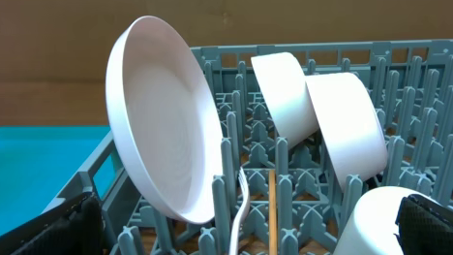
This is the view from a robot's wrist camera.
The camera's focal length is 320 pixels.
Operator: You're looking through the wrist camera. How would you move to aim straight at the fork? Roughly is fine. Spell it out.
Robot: Left zero inches, down five inches.
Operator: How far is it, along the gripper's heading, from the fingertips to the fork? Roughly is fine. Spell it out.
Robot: Five inches.
